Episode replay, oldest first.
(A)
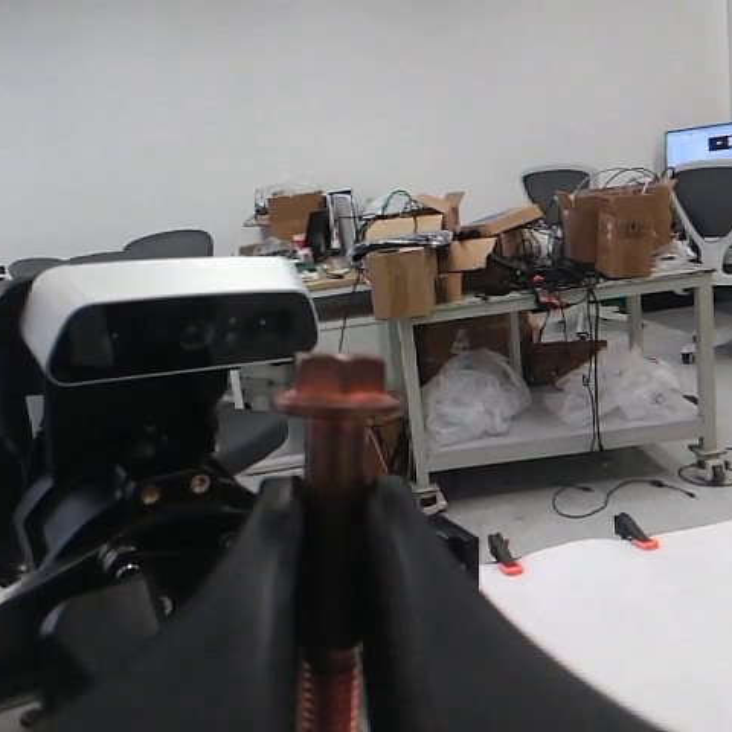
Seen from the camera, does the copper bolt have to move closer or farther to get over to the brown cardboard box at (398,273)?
Farther.
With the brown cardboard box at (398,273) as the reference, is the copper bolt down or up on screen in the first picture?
Down.
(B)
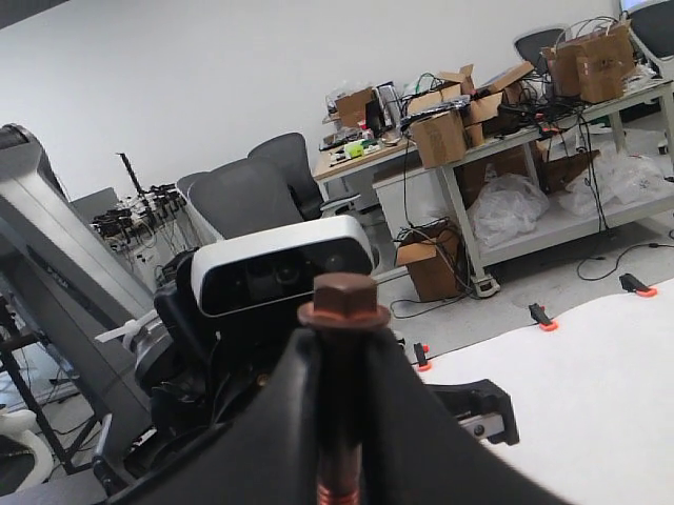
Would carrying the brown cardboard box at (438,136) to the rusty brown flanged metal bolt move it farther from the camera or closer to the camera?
Closer.
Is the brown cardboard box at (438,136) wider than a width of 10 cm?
Yes.
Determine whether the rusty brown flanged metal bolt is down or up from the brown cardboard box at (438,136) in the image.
Down.
